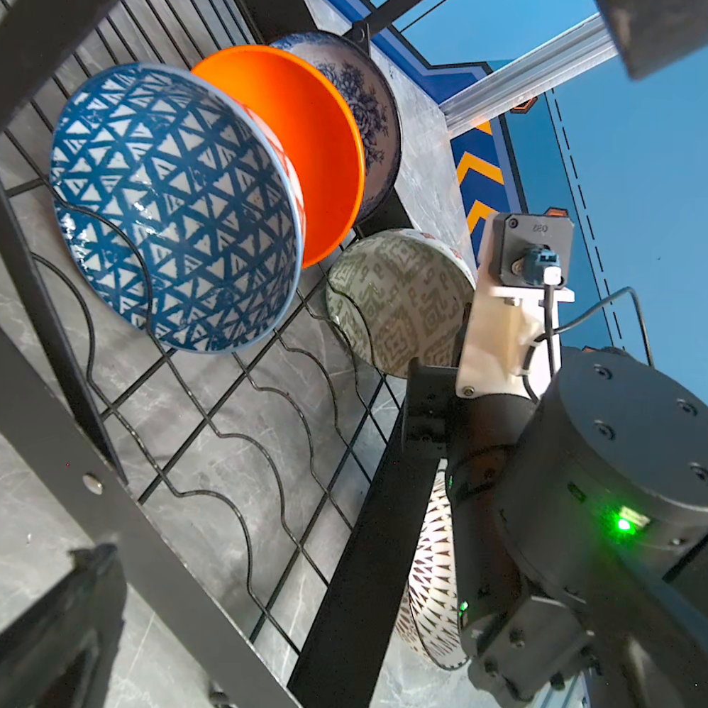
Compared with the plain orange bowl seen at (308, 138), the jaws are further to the right in the image.
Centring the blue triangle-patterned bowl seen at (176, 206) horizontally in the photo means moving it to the right.
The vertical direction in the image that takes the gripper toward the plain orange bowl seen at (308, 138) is up.
